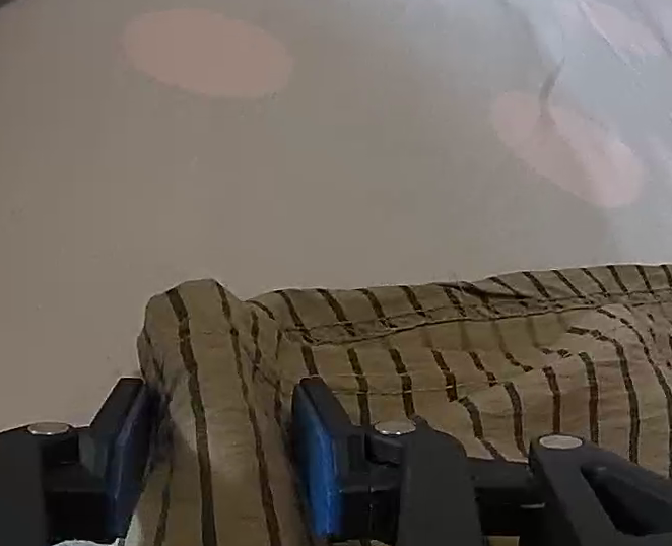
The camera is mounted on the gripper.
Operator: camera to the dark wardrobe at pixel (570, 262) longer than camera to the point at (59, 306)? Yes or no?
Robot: dark wardrobe not found
Operator: Does this frame include the bed? Yes or no?
Robot: yes
Operator: Which has the lower depth value, the point at (54, 390) or the point at (473, 143)?
Robot: the point at (54, 390)
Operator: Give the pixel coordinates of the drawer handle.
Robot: no drawer handle visible
